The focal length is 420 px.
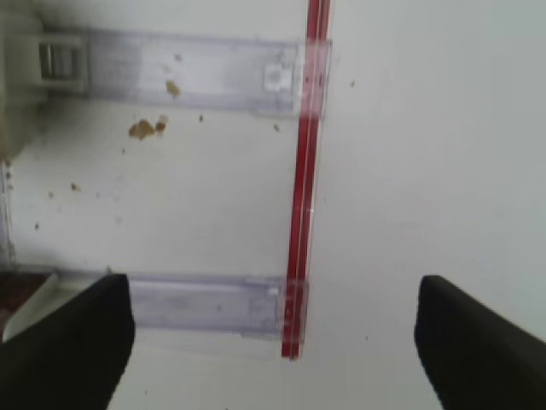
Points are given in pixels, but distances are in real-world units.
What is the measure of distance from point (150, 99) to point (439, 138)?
15.1 centimetres

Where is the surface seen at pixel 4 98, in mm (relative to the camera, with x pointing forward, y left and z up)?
(147, 95, 33)

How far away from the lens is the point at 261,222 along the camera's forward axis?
9.02 inches

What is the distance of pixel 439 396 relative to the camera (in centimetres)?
10.6

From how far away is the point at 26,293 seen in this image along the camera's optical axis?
0.206 metres

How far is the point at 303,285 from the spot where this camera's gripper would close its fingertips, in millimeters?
122

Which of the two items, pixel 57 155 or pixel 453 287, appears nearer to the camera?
pixel 453 287

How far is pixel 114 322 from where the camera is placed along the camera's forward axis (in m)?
0.107

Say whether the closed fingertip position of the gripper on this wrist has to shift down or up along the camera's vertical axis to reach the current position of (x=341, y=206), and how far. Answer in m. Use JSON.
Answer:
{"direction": "up", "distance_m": 0.025}

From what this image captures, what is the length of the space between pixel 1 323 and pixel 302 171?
0.155m

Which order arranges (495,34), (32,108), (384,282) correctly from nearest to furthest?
1. (32,108)
2. (495,34)
3. (384,282)

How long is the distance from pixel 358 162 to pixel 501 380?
5.97 inches

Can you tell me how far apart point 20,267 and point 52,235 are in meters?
0.027

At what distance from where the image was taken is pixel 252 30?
204 millimetres

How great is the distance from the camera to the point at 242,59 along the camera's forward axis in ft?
0.681

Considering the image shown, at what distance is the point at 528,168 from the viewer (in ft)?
0.735

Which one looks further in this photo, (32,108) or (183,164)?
(183,164)

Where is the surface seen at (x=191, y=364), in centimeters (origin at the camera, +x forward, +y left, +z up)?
(25.0, 5.0, -10.3)

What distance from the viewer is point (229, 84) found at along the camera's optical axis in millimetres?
210

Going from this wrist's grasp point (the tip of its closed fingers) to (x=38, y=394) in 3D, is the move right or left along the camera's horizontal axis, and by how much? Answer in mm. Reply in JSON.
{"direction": "left", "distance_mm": 43}

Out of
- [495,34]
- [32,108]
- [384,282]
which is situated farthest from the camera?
[384,282]

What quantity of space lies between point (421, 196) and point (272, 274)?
0.304 ft

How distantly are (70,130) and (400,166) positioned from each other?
173mm

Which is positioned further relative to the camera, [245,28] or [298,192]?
[298,192]

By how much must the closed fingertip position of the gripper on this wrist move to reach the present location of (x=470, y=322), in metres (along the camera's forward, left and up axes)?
(-0.029, -0.042, 0.005)

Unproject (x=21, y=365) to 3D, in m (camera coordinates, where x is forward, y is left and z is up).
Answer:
(0.074, 0.045, -0.030)

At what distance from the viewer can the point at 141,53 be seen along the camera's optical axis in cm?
20.6
